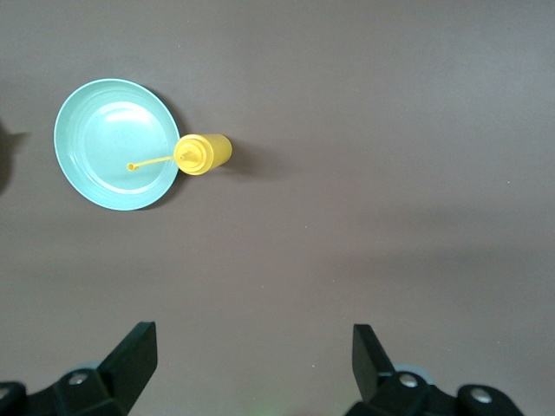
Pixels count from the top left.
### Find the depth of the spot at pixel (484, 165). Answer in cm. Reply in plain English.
51.3 centimetres from the camera.

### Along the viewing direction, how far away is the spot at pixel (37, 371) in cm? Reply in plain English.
Approximately 63.8 centimetres.

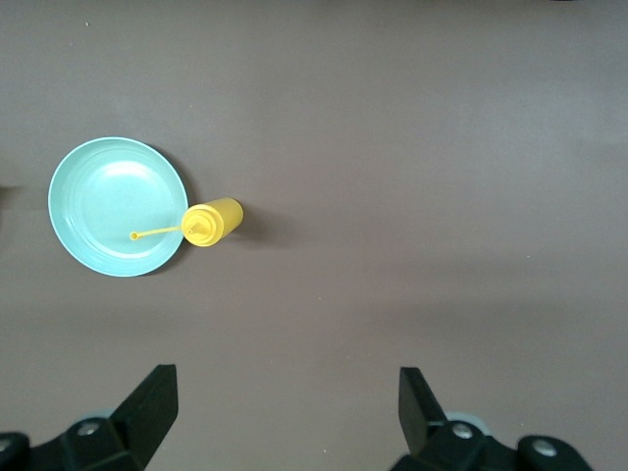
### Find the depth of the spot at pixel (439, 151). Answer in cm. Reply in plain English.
54.6 centimetres from the camera.

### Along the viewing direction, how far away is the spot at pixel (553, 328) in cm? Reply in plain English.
Approximately 58.9 centimetres.

